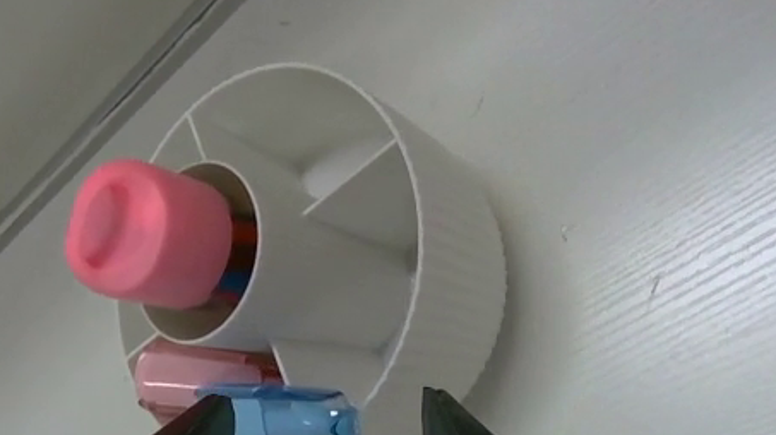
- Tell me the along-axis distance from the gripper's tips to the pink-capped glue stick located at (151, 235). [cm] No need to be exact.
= 6
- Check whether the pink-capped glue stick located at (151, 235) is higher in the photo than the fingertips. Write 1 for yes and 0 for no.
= 1
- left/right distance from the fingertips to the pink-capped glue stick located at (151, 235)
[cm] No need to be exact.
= left: 5
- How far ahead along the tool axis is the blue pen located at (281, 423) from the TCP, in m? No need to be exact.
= 0.03
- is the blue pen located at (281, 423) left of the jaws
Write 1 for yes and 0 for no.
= 1
